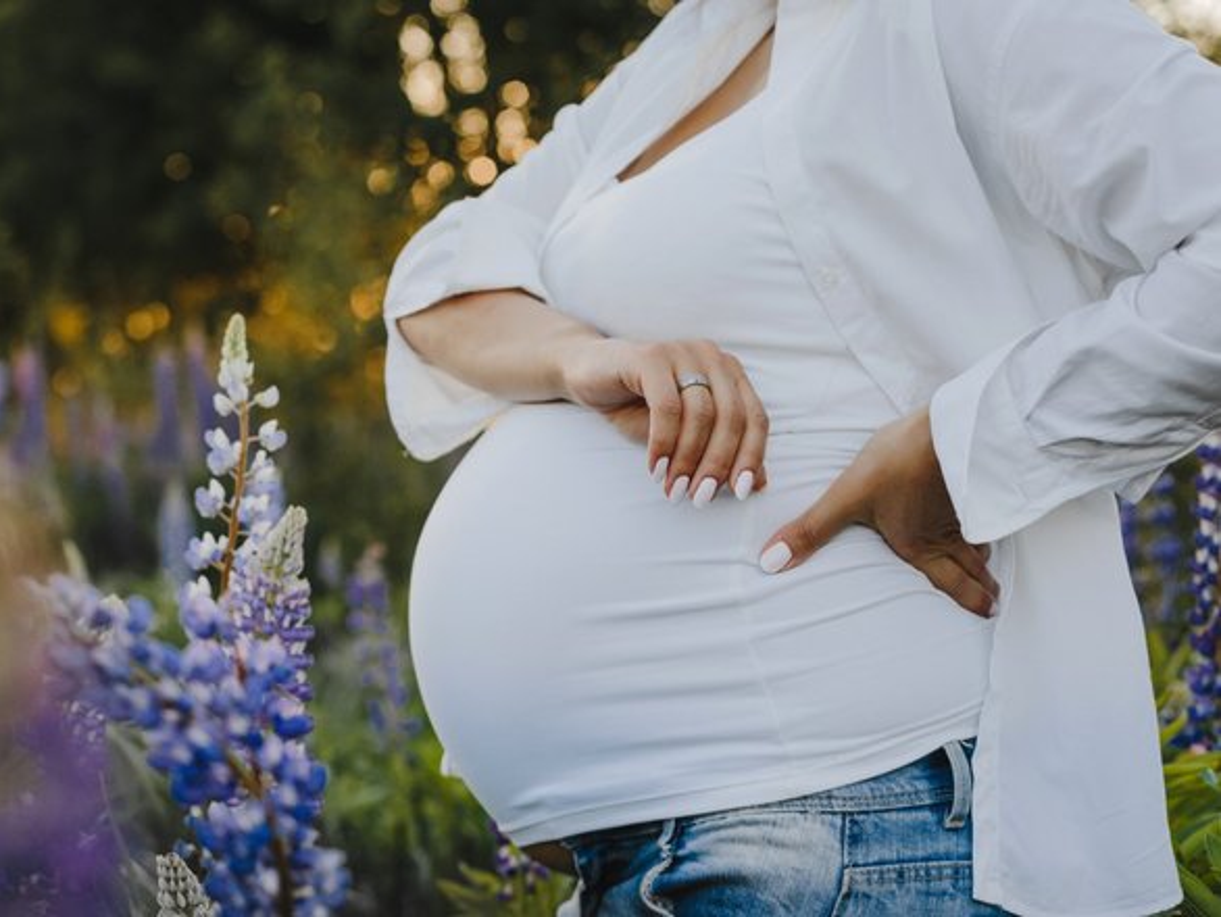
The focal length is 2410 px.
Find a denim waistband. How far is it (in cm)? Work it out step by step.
Pixel: (859, 795)
Edge pixels: (567, 840), (972, 774)
Size in pixels = sqrt((972 - 567)^2 + (840 - 774)^2) = 410 px
Real size ≈ 21.7 cm
Depth = focal length * real size / size in pixels = 2410 * 21.7 / 410 = 127.6 cm
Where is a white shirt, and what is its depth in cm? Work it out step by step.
Pixel: (665, 590)
Edge pixels: (659, 815), (709, 128)
Size in pixels = sqrt((709 - 659)^2 + (815 - 128)^2) = 689 px
Real size ≈ 38.5 cm
Depth = focal length * real size / size in pixels = 2410 * 38.5 / 689 = 134.7 cm
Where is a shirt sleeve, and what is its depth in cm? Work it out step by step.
Pixel: (482, 265)
Edge pixels: (399, 436), (636, 53)
Size in pixels = sqrt((636 - 399)^2 + (436 - 53)^2) = 450 px
Real size ≈ 30.7 cm
Depth = focal length * real size / size in pixels = 2410 * 30.7 / 450 = 164.4 cm
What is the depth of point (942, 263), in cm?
134.8
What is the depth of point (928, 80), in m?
1.332
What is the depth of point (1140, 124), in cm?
123.9
